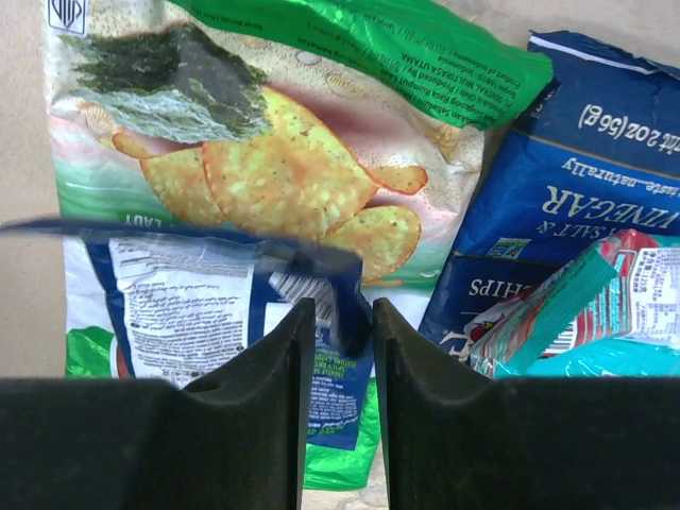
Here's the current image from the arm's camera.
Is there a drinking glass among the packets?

No, there is no drinking glass in view.

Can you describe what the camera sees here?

Several snack packets lie close together, seen from above, with a dark two-fingered gripper reaching in from the bottom edge. A large green and cream packet shows pictures of chips and seaweed, and a dark blue packet with white printed text lies over part of it. Another blue packet and a shiny teal and red one are on the right.

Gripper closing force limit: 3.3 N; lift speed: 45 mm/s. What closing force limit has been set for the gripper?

The gripper's closing force limit is 3.3 N.

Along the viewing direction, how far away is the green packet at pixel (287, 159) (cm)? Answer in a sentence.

It's about 16.9 centimetres away.

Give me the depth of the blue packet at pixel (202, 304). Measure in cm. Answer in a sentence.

Its depth is about 18.7 centimetres.

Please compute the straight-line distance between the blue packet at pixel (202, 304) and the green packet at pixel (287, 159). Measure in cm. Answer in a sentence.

It's about 7.5 centimetres.

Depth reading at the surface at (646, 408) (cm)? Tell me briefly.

Looks like 3.3 centimetres.

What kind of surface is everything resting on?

A plain beige surface

